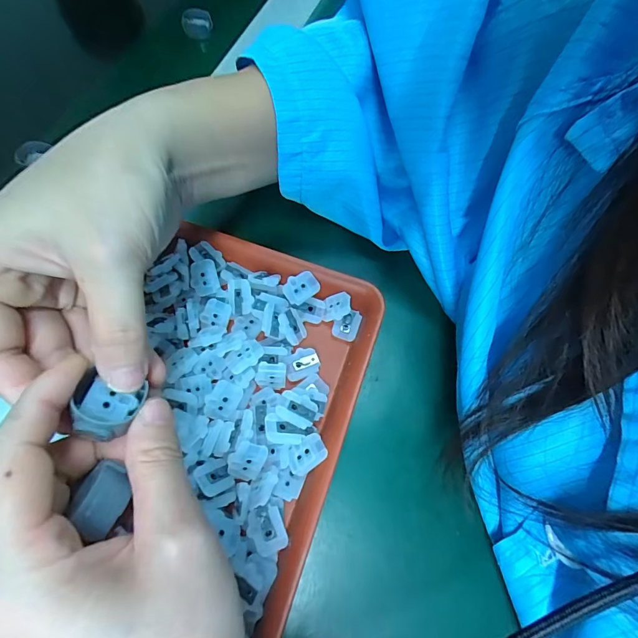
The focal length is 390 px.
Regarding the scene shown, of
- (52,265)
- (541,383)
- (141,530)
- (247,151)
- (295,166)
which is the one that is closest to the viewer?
(141,530)

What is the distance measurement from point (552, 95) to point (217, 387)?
0.202 m

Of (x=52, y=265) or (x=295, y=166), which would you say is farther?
(x=295, y=166)

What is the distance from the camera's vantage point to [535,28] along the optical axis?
17.7cm

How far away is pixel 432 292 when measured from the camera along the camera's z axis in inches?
10.42

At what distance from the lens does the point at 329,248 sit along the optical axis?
282 mm

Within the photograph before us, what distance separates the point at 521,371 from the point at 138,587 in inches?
6.57

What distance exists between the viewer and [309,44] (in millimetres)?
217

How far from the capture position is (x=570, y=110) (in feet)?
0.494

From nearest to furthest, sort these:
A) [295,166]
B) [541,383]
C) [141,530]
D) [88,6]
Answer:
[141,530] < [541,383] < [295,166] < [88,6]

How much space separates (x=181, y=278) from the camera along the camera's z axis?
0.244 meters

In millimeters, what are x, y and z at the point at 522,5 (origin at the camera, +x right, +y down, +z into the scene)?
(93, -144, 177)

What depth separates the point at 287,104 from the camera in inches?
8.06

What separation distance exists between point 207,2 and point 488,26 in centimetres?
211.0

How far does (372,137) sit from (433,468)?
0.668 ft

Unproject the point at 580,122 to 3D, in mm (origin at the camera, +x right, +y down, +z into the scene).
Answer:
(95, -71, 140)

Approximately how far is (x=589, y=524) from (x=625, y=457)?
0.099ft

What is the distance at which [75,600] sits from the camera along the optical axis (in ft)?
0.332

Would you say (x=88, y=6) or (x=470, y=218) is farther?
(x=88, y=6)

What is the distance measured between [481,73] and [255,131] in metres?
0.120

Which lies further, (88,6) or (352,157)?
(88,6)

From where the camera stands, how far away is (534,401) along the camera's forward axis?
177 millimetres

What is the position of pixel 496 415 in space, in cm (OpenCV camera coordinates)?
(8.5, 4.6, 18.5)
